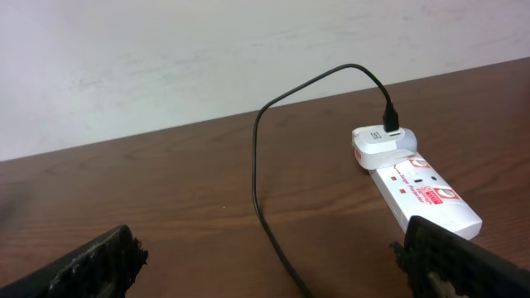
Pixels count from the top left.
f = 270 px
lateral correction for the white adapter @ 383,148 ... Right
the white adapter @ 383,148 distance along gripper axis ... 21.6 centimeters
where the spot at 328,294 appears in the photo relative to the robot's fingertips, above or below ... Below
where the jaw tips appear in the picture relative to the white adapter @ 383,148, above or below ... Below
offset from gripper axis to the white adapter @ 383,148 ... Right 14.2 centimeters, down 6.1 centimeters
